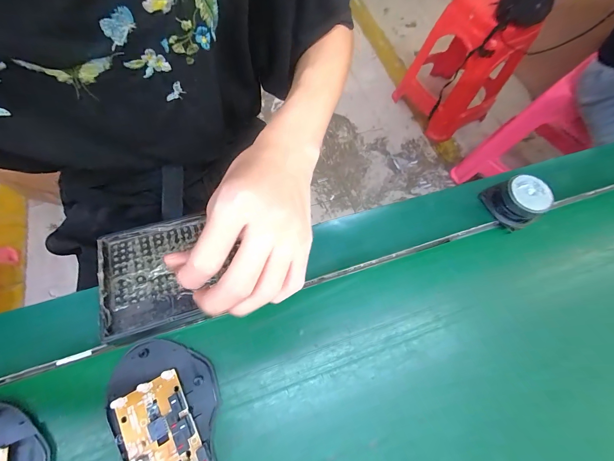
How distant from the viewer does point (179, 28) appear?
0.212 m

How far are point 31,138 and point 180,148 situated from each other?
125 mm

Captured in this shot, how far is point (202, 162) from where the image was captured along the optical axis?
356 millimetres

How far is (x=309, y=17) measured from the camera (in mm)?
259

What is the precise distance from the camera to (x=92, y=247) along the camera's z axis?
35.9cm

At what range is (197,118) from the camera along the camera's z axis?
0.959 ft

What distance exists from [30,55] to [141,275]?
0.546ft

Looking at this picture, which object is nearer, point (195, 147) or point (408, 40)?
point (195, 147)

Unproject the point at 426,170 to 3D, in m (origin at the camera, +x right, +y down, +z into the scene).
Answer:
(0.516, -0.261, 1.197)

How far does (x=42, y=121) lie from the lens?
233 millimetres

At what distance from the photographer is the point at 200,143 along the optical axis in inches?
12.78

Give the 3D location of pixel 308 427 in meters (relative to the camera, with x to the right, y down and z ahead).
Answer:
(0.001, 0.150, 0.212)

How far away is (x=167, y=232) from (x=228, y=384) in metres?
0.142

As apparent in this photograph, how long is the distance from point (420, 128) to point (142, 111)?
127.7 cm

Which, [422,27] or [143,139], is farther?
[422,27]

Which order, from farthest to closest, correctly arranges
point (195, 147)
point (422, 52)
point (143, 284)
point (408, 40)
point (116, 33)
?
point (408, 40) → point (422, 52) → point (195, 147) → point (143, 284) → point (116, 33)

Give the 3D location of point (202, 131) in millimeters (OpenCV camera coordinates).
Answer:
(-117, -111, 311)

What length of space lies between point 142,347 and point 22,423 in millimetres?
87

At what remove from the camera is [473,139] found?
1253mm

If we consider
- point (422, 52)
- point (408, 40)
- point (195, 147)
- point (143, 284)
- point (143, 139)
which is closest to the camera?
point (143, 284)

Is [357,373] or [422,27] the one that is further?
[422,27]

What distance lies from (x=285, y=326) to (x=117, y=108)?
248 mm

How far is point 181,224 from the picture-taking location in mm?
259
